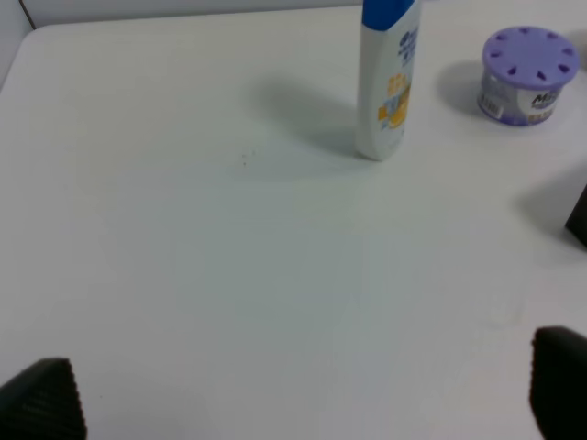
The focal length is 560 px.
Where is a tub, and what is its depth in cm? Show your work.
Location: (529, 75)
Endpoints: (524, 126), (533, 27)
Apparent size = sqrt((533 - 524)^2 + (126 - 27)^2) = 99 px
Real size: about 8.2 cm
Depth = focal length * real size / apparent size = 560 * 8.2 / 99 = 46.4 cm
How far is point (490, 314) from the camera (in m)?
0.37
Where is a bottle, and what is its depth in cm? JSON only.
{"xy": [387, 84], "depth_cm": 39.8}
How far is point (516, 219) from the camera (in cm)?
42.0
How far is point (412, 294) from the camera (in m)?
0.39
